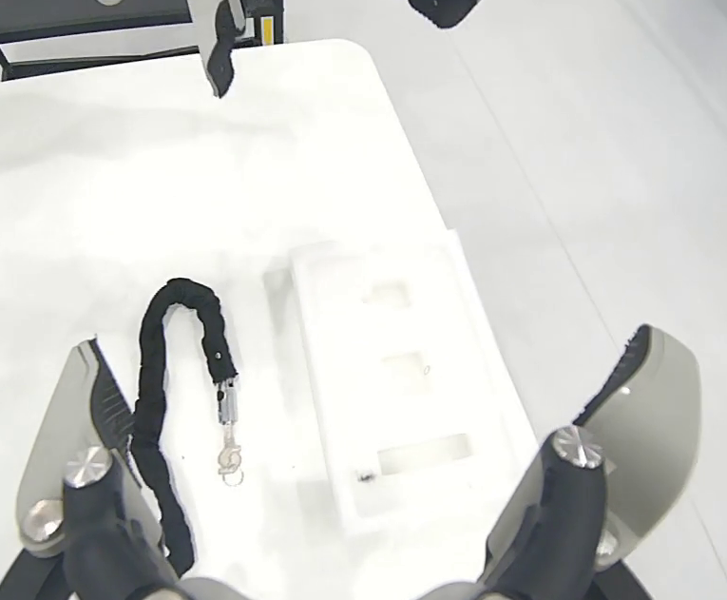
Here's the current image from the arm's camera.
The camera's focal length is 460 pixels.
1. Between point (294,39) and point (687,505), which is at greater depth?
Point (294,39) is further.
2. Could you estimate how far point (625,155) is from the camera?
It's 1.63 m away.
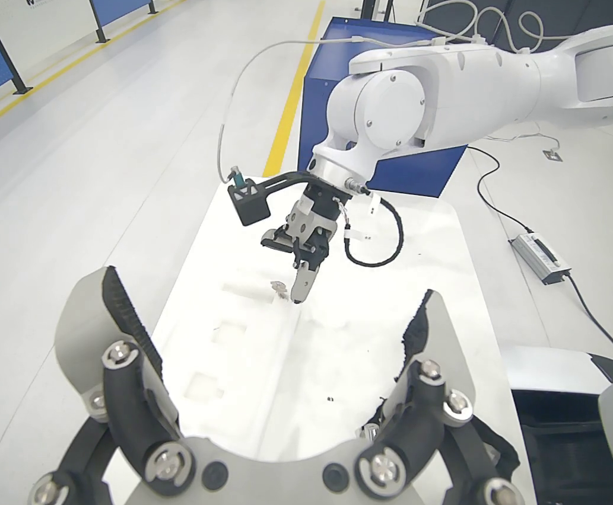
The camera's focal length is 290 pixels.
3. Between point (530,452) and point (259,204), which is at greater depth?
Point (530,452) is further.
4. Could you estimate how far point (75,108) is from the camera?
It's 2.20 m away.
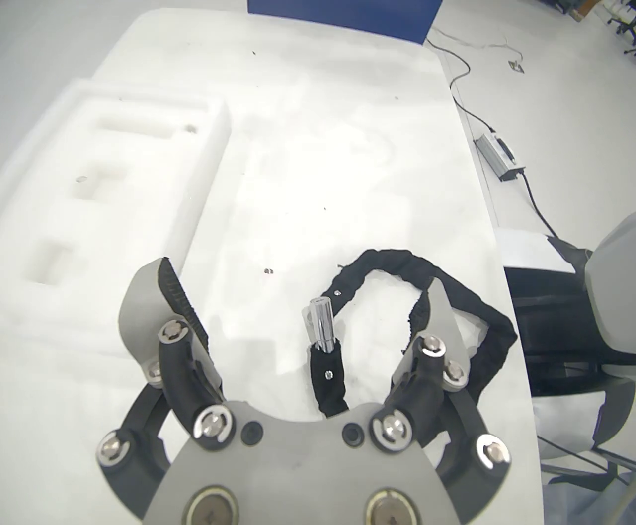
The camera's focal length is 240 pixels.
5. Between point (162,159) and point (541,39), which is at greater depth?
Point (541,39) is further.
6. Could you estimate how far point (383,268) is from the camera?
It's 0.26 m away.
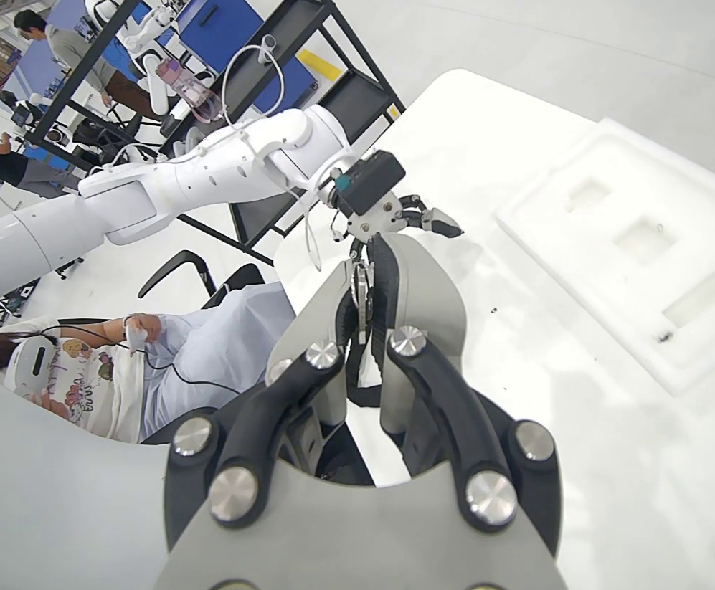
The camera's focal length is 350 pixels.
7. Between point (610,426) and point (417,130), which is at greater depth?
Point (417,130) is further.
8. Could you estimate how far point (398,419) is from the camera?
It's 0.10 m away.
